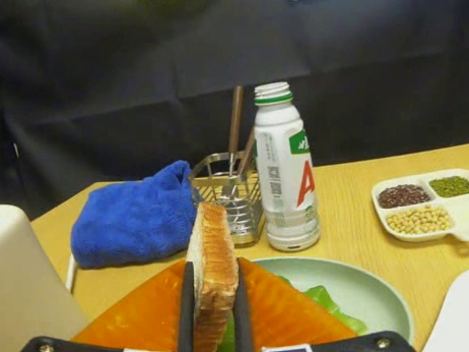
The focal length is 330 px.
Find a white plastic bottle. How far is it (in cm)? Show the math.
Location: (286, 168)
Edges: (258, 170), (312, 163)
Size in the image = √((312 − 258)² + (170 − 163)²) = 54 px
True size ≈ 5.7 cm
Distance from the camera = focal length × true size ÷ size in the image = 330 × 5.7 ÷ 54 = 34.8 cm
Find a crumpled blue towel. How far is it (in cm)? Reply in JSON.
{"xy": [138, 217], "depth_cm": 38.7}
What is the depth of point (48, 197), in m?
0.920
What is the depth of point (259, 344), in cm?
7.6
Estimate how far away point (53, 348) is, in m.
0.061
